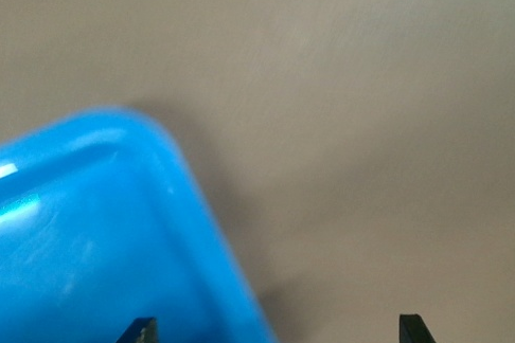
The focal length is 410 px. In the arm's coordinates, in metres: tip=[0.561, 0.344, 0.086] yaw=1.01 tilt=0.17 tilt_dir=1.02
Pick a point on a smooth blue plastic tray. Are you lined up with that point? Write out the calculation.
Smooth blue plastic tray: at (92, 235)
Going straight down, the gripper lands at: (261, 254)
Error right in the picture ~ -0.094 m
Error up in the picture ~ 0.019 m
Picture right, in the arm's axes = (cos(yaw), sin(yaw)) = (cos(1.01), sin(1.01)) = (0.532, 0.847)
Picture up, in the arm's axes = (-sin(yaw), cos(yaw)) = (-0.847, 0.532)
Move = error right * picture right + error up * picture up = -0.094 * (0.532, 0.847) + 0.019 * (-0.847, 0.532) = (-0.066, -0.070) m
Target = tip + move = (0.561, 0.344) + (-0.066, -0.070) = (0.495, 0.274) m
Length of the move = sqrt((-0.066)**2 + (-0.070)**2) = 0.096 m
Lined up (within 0.02 m)? 0.096 >= 0.02, so no
